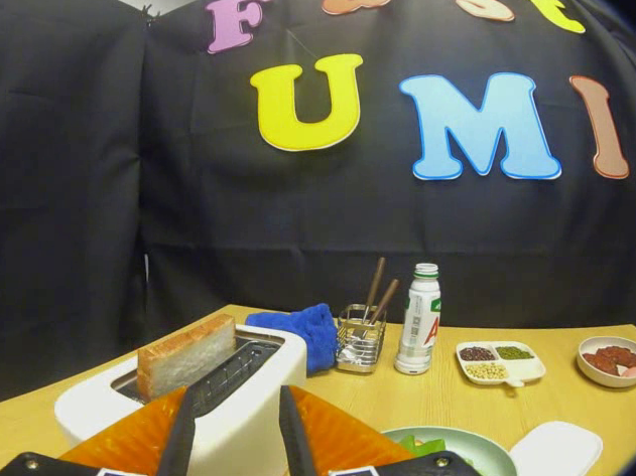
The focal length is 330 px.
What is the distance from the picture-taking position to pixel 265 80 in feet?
2.717

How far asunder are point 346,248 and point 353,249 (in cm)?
1.7

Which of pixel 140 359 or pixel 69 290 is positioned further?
pixel 69 290

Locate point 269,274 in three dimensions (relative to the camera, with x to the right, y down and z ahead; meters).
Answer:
(-0.126, 0.109, 0.857)

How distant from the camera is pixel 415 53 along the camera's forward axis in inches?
27.33

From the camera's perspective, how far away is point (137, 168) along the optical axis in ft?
3.263

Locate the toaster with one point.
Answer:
[202,420]

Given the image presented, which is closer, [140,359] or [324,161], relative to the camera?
[140,359]

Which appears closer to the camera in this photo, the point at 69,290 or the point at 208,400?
the point at 208,400

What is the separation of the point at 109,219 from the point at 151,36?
0.881 m

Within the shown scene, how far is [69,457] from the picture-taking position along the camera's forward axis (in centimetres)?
5.4

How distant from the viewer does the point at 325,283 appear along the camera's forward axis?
810 mm

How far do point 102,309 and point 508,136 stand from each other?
4.178 feet

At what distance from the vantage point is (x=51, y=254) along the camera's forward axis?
0.708 meters

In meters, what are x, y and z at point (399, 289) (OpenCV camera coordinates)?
(0.194, 0.132, 0.749)

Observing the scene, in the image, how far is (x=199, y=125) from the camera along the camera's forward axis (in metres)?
0.902

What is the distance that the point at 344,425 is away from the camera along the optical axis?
101 mm

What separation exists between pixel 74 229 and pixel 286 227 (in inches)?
24.86
